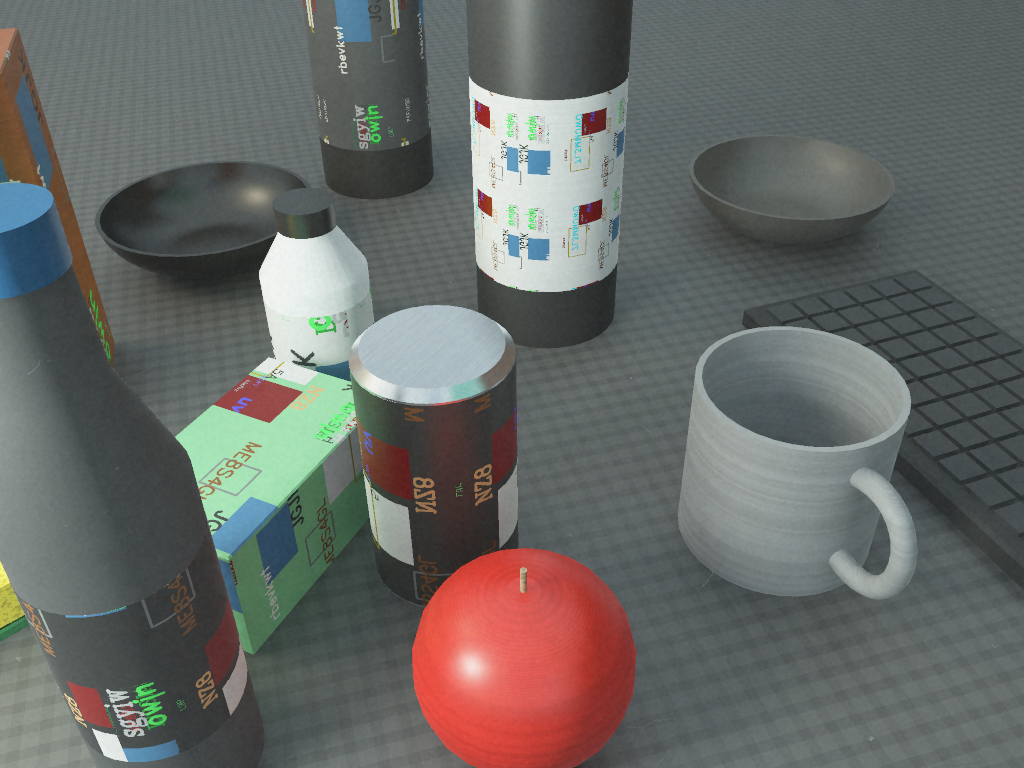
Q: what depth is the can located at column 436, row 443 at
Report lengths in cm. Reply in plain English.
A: About 37.3 centimetres.
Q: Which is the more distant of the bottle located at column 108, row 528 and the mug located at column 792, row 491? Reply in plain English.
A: Looks like the mug.
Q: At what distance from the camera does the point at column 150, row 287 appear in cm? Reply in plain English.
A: I'd say 66.0 centimetres.
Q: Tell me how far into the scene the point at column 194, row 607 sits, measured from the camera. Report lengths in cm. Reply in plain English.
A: The camera is 31.0 centimetres from the point at column 194, row 607.
